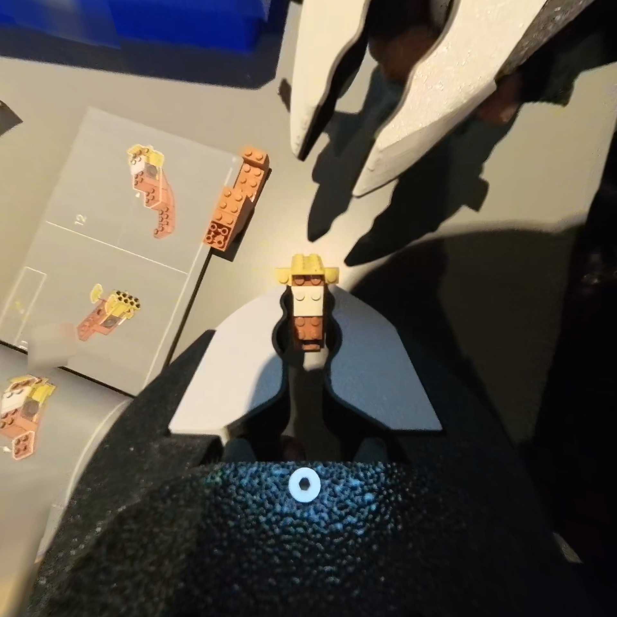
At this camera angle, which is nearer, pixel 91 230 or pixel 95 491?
pixel 95 491

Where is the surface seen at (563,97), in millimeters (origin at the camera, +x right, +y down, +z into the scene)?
(179, -148, 182)

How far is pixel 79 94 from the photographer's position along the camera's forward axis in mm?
199

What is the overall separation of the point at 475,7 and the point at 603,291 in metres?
0.183

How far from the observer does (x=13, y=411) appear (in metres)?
0.144

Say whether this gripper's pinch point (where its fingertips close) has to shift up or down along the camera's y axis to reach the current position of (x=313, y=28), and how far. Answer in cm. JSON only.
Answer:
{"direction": "up", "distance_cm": 8.9}

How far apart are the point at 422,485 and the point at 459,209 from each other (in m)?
0.186

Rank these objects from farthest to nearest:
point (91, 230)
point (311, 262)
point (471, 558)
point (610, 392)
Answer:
point (91, 230)
point (610, 392)
point (311, 262)
point (471, 558)

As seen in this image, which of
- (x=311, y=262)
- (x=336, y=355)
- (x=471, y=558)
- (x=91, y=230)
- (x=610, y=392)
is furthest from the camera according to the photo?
(x=91, y=230)

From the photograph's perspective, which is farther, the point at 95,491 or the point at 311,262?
the point at 311,262

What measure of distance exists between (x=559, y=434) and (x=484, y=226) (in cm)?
14.5

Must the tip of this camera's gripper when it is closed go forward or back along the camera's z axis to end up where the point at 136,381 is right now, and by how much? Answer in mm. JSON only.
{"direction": "forward", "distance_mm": 34}

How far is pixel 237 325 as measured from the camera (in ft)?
0.315

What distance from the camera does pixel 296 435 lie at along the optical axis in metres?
0.174

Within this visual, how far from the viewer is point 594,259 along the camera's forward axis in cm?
17.1

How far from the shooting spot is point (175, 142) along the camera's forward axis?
0.189m

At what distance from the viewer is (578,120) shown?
0.590ft

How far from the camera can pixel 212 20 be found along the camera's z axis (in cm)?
17.5

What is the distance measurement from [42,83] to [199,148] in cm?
14.1

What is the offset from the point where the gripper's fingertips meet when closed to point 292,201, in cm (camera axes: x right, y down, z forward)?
(-1.0, -6.6, 4.3)

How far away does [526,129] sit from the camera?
0.595 feet

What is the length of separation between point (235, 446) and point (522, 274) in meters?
0.206

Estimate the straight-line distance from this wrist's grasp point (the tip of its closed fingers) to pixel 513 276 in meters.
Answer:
0.143

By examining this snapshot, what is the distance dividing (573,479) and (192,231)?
0.974ft

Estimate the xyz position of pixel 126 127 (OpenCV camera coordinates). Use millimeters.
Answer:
(-134, -134, 191)

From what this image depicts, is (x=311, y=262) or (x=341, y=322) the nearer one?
(x=341, y=322)

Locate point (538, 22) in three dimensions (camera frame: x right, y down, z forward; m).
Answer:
(0.070, -0.087, 0.079)
